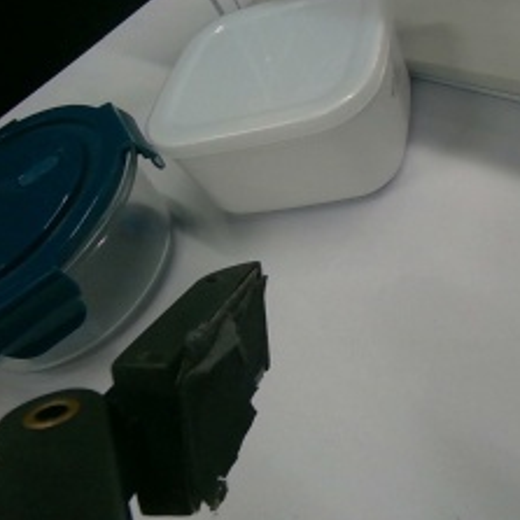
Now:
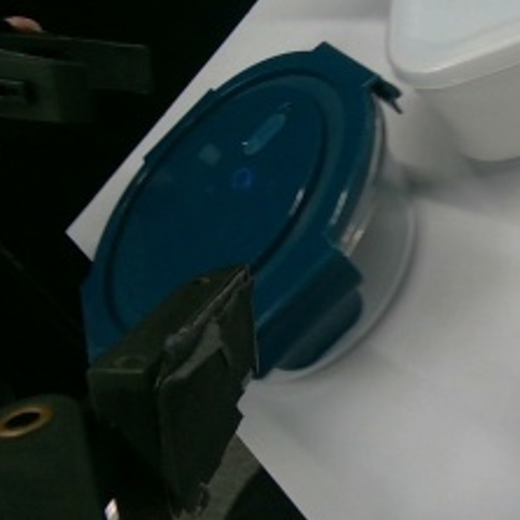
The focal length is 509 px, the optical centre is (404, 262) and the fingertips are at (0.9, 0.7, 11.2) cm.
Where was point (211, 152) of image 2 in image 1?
out of view
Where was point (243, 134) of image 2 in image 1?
[22, 167]
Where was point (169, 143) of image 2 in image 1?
out of view
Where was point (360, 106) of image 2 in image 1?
[112, 162]
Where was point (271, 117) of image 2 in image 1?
[48, 158]
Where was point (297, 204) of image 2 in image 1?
[47, 225]
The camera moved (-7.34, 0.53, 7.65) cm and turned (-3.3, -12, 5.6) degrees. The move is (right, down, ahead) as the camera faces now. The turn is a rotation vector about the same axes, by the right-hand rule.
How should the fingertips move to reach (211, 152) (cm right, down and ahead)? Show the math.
Same point in image 1: out of view, so can't triangulate
Depth by eye ≈ 21.6 cm
Right of the camera = (x - centre x) · depth / focal length = (211 - 404) · 21.6 / 509 = -8.2 cm
Down from the camera = (y - centre y) · depth / focal length = (152 - 262) · 21.6 / 509 = -4.7 cm
From the fingertips = (right, down, depth) - fingertips = (-8.2, -4.7, 21.6) - (0.9, 0.7, 11.2) = (-9.1, -5.4, 10.4) cm
Between the fingers? no
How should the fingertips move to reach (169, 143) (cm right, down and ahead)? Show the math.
Same point in image 1: out of view, so can't triangulate
Depth by eye ≈ 24.0 cm
Right of the camera = (x - centre x) · depth / focal length = (169 - 404) · 24.0 / 509 = -11.1 cm
Down from the camera = (y - centre y) · depth / focal length = (143 - 262) · 24.0 / 509 = -5.6 cm
From the fingertips = (right, down, depth) - fingertips = (-11.1, -5.6, 24.0) - (0.9, 0.7, 11.2) = (-12.0, -6.3, 12.8) cm
Between the fingers? no
